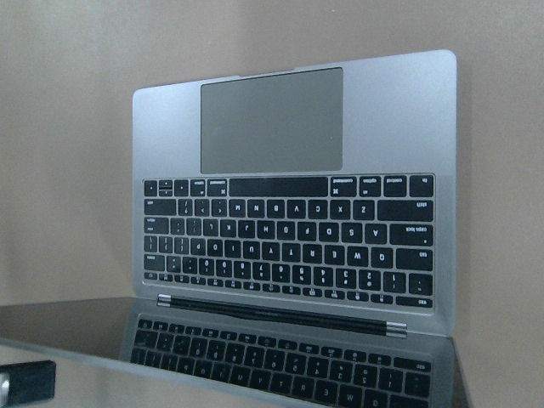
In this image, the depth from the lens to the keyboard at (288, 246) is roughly 339 millimetres.
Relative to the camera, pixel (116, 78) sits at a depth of 425 millimetres.
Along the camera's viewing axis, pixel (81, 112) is 446 millimetres out.
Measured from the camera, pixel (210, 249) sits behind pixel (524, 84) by 92 millimetres.
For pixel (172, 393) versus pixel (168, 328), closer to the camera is pixel (168, 328).
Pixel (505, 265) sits 284 millimetres from the camera.
